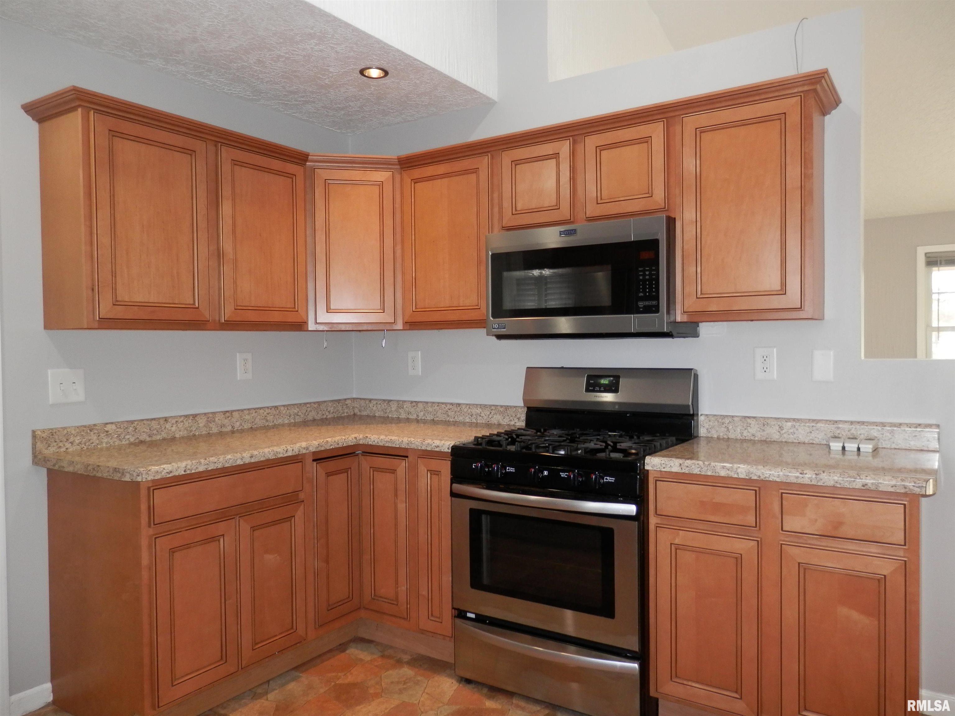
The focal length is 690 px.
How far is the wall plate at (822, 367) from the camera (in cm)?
253.2
